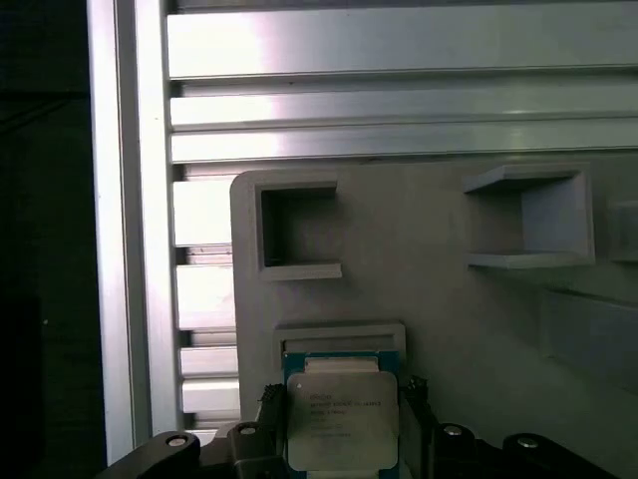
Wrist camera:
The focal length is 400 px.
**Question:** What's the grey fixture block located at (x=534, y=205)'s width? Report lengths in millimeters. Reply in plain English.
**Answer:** To fit around the grey fixture block located at (x=534, y=205), the fingers should spread 48 mm.

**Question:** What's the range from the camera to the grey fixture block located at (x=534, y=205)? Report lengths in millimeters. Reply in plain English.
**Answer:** The image puts the grey fixture block located at (x=534, y=205) at a depth of 171 mm.

